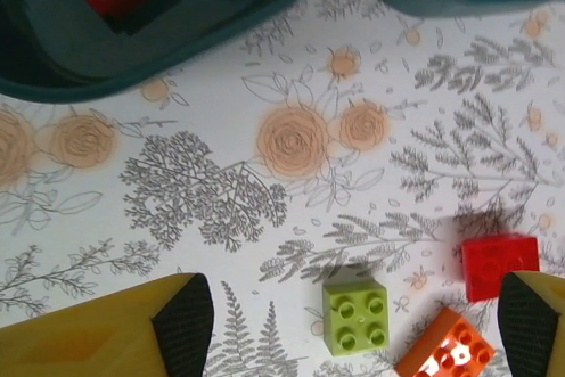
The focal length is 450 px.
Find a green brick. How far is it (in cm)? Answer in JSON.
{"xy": [354, 306], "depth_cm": 22.9}
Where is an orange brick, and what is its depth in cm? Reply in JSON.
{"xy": [442, 363], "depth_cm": 24.1}
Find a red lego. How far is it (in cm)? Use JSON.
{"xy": [496, 255], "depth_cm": 25.4}
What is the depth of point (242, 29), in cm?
17.9
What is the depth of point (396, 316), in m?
0.258
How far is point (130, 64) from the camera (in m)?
0.226
